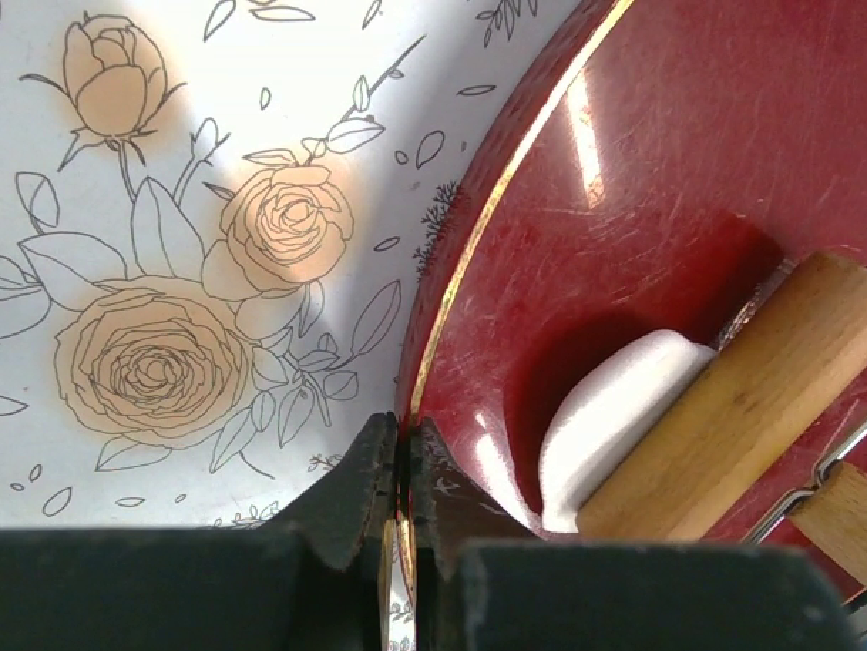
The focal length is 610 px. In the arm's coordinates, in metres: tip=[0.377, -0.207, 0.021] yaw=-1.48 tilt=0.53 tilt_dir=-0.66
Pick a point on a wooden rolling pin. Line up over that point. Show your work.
Wooden rolling pin: pixel (836, 312)
Where the gripper would land: (387, 404)
Error right in the picture ≈ 0.108 m
Error up in the picture ≈ 0.022 m
Picture right, in the arm's axes = (cos(yaw), sin(yaw)) = (cos(-1.48), sin(-1.48)) = (0.091, -0.996)
Picture up, in the arm's axes = (-sin(yaw), cos(yaw)) = (0.996, 0.091)
Move = error right * picture right + error up * picture up = 0.108 * (0.091, -0.996) + 0.022 * (0.996, 0.091) = (0.032, -0.106) m
Target = tip + move = (0.377, -0.207) + (0.032, -0.106) = (0.409, -0.313) m
Distance to move = sqrt(0.032^2 + (-0.106)^2) = 0.111 m
Lined up to begin with (within 0.02 m)? 0.111 >= 0.02, so no
